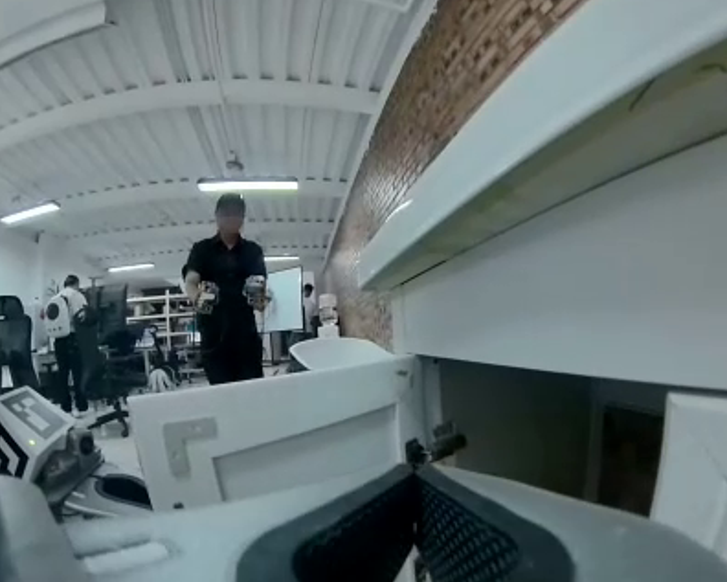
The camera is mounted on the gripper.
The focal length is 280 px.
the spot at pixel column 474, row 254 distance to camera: 8 inches
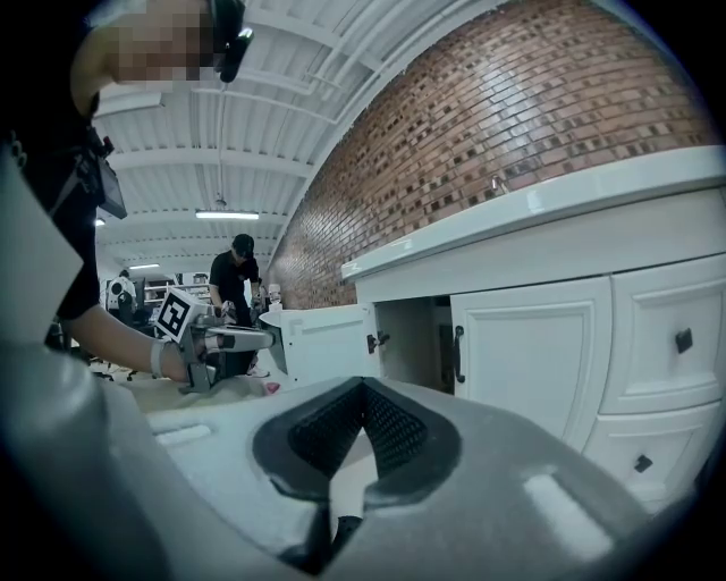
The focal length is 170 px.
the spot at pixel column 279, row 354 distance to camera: 65 inches
